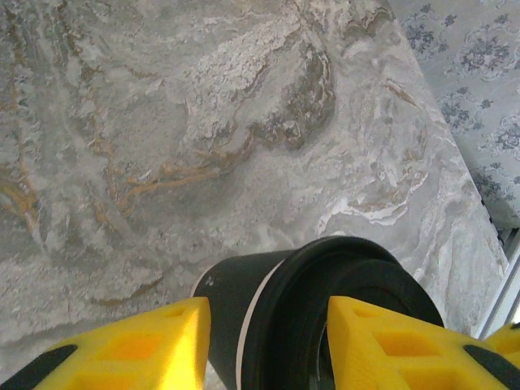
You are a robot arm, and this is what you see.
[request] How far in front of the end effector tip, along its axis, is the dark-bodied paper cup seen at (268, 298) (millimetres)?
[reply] 9 millimetres.
